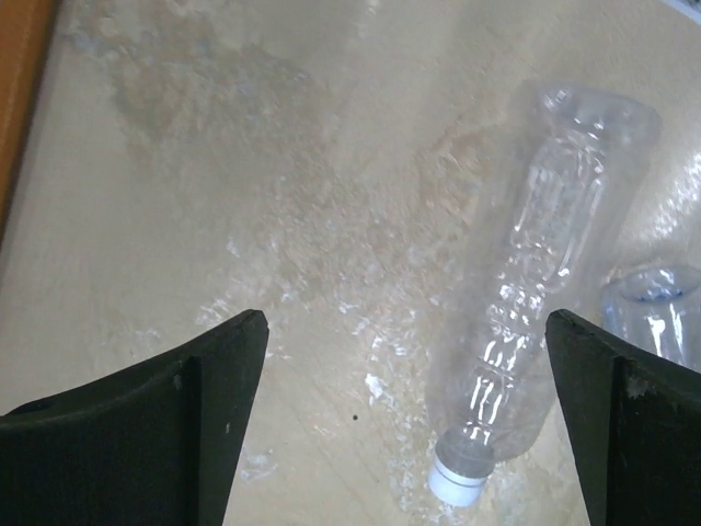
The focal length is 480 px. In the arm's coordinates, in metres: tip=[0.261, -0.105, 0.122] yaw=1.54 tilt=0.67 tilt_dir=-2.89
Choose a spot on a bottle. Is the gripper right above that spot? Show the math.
Bottle: at (667, 304)
Spot straight below the gripper: (452, 247)
Gap right in the image ≈ 0.102 m
Gap up in the image ≈ -0.016 m
Image right, in the arm's axes = (cos(yaw), sin(yaw)) = (cos(1.54), sin(1.54)) = (0.031, 1.000)
Image up, in the arm's axes = (-sin(yaw), cos(yaw)) = (-1.000, 0.031)
Move = gap right × image right + gap up × image up = 0.102 × (0.031, 1.000) + (-0.016) × (-1.000, 0.031) = (0.019, 0.102) m
Target = tip + move = (0.261, -0.105) + (0.019, 0.102) = (0.280, -0.003) m
Length of the move = √(0.019² + 0.102²) = 0.104 m
Lined up (within 0.02 m)? 0.104 ≥ 0.02, so no
